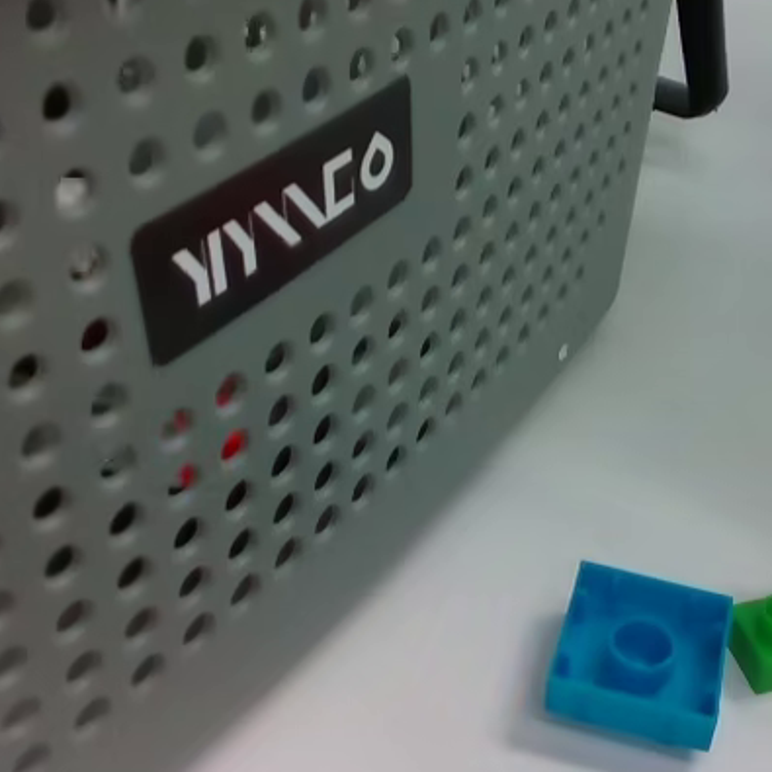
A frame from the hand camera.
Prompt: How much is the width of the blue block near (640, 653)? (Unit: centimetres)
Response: 3.1 centimeters

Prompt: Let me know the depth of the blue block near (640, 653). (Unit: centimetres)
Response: 23.2 centimeters

